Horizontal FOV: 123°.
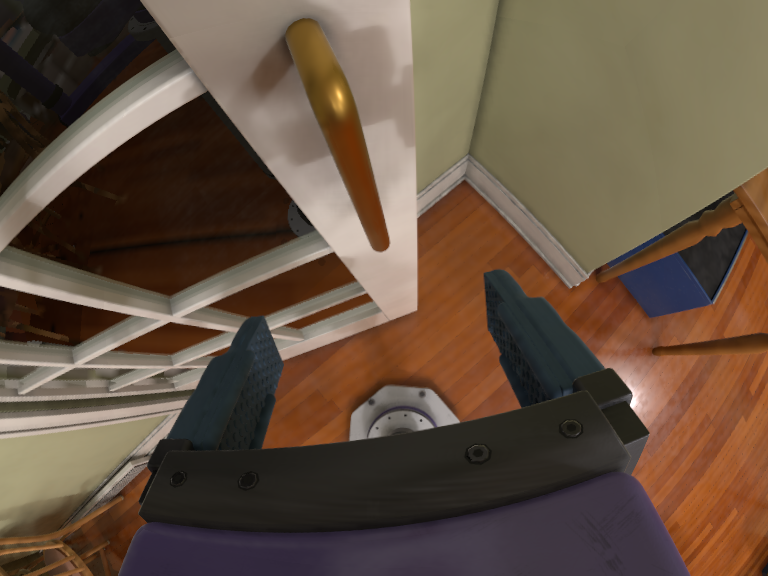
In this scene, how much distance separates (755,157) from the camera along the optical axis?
0.307 m

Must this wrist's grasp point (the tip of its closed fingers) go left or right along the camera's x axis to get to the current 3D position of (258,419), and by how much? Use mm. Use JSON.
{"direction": "left", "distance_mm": 43}

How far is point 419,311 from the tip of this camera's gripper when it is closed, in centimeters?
105.2

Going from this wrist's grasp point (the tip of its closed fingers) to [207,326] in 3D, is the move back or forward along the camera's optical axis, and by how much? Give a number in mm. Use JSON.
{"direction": "forward", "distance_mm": 342}

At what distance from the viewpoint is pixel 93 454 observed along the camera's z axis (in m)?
0.816

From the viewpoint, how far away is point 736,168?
0.355 m

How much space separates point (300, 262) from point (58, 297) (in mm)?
266

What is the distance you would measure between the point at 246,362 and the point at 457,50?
0.737 meters

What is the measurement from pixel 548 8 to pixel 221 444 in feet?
2.470

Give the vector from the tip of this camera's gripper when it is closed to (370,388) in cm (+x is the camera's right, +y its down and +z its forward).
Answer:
(-4.2, 32.2, 101.0)

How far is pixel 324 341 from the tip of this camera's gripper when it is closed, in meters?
0.974

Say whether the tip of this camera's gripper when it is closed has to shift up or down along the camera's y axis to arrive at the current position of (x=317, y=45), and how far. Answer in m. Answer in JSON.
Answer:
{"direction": "up", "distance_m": 0.105}

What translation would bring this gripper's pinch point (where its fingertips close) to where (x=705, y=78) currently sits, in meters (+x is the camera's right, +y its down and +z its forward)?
(0.483, -0.328, 0.156)

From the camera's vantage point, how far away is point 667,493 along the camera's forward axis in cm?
95.6

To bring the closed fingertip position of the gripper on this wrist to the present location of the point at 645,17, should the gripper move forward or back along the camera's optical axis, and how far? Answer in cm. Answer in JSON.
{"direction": "forward", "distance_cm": 17.0}

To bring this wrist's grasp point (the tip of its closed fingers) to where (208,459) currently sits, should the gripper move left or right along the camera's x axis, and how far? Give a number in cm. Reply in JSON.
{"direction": "left", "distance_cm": 3.5}

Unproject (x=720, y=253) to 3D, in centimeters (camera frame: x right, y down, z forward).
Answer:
(108.7, -11.1, 78.4)

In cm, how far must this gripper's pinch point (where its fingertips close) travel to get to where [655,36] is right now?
60.7

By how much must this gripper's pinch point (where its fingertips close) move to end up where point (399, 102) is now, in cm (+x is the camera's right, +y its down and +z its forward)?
(1.2, -12.4, 3.8)

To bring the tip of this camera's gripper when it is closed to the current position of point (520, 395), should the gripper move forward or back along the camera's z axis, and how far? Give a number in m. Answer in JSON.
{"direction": "back", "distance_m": 0.045}
